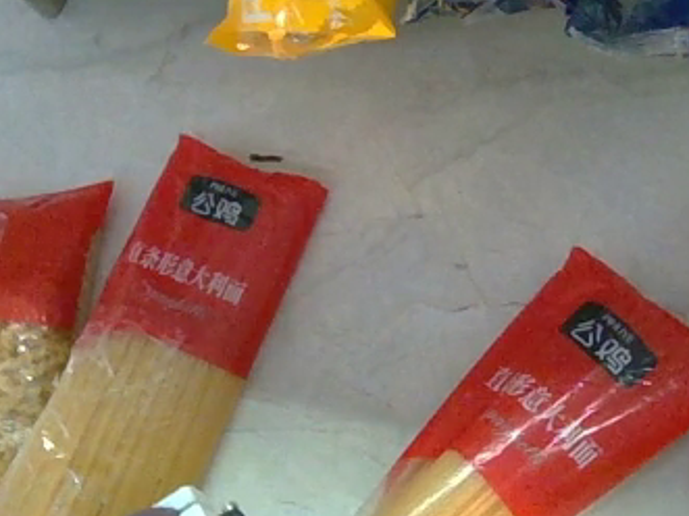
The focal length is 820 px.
Is the spot at pixel [667, 404] nearer than 660 mm to the camera or not? Answer yes or no. Answer: yes
What distance is the spot at pixel [585, 363] from the camera at? Answer: 315 mm
What depth does the camera see the spot at pixel [469, 469] at? Answer: 310 mm
Of the two, the spot at pixel [384, 344] and the spot at pixel [677, 442], which one is farther back? Answer: the spot at pixel [384, 344]
What distance separates the spot at pixel [631, 136] from the camera? Answer: 387 mm
